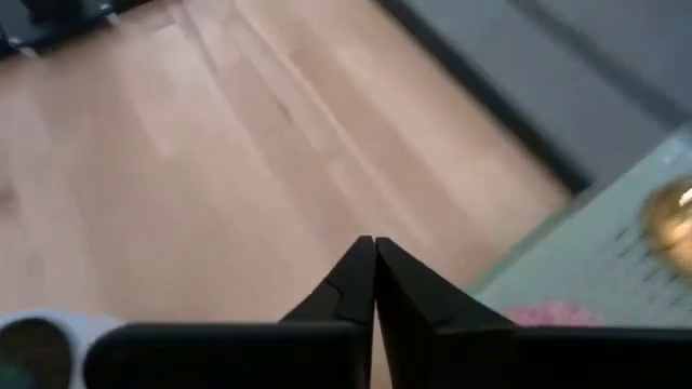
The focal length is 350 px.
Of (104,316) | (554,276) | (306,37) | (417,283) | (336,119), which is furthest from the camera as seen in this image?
(306,37)

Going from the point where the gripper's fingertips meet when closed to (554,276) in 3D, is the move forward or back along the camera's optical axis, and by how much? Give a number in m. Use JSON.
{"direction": "forward", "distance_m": 0.085}

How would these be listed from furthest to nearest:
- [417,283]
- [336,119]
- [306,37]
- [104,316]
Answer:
[306,37], [336,119], [104,316], [417,283]

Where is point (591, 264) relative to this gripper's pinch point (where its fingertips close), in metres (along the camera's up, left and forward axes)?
(-0.022, -0.129, 0.088)

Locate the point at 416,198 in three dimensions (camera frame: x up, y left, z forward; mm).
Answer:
(-6, -74, 360)

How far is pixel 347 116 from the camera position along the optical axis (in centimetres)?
40.0

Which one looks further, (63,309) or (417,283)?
(63,309)

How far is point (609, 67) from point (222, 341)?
54.1cm

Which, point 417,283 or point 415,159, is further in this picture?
point 415,159

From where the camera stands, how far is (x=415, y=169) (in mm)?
373

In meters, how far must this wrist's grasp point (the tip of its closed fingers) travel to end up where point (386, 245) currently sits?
0.01

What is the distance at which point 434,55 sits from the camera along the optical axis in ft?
1.42

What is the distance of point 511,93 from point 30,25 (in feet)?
1.93

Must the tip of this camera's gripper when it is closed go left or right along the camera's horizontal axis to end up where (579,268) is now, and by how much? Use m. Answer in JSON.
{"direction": "right", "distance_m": 0.121}

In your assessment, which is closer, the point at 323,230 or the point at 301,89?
the point at 323,230

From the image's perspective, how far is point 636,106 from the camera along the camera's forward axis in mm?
402

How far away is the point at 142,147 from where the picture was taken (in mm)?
387

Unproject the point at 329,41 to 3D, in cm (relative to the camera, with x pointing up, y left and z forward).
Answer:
(19.1, 1.9, 44.6)

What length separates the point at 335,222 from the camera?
35.1cm

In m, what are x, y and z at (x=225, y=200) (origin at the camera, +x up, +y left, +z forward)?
(-0.009, 0.122, 0.361)

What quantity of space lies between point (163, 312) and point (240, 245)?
0.291 feet

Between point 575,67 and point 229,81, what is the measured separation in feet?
1.38

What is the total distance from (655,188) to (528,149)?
173 mm

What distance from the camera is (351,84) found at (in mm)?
418

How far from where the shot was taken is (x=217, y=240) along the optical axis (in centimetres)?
34.4

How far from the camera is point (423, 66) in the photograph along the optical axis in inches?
16.85

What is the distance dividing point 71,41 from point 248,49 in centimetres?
23.2
